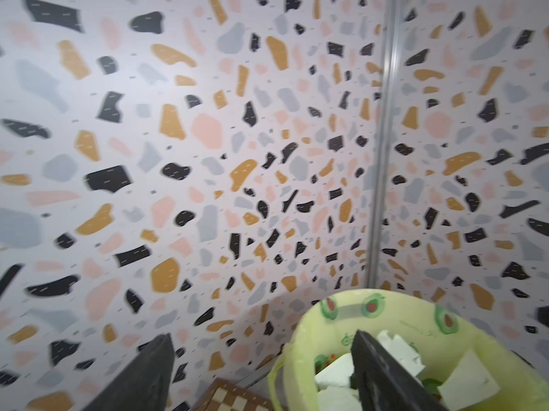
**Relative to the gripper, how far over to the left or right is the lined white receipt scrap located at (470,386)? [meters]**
right by 0.266m

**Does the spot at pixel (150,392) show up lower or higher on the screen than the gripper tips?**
lower

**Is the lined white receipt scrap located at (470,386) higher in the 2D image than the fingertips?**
no

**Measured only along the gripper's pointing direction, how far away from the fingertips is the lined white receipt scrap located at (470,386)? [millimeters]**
around 107mm

